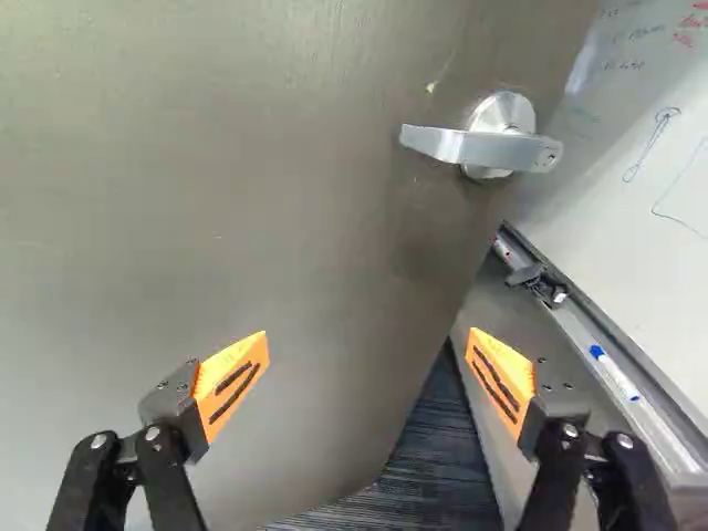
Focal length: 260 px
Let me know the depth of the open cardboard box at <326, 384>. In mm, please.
I don't see any open cardboard box in this image.
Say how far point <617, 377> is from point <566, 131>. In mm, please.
Around 709 mm, point to point.
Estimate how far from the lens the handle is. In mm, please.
Maybe 222 mm.
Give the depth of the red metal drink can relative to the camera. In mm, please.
I can't see the red metal drink can here.
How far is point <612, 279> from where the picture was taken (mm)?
Point <612, 279> sits about 566 mm away.
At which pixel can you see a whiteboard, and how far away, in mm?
<631, 133>, 560 mm
